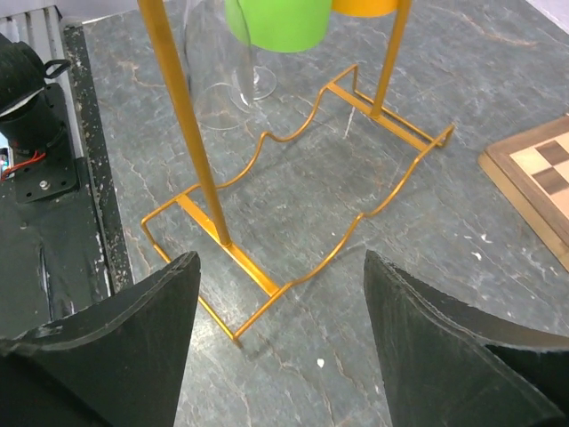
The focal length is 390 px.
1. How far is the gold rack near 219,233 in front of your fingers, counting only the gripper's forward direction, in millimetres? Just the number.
124
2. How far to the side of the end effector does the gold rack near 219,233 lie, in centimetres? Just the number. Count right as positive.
-5.8
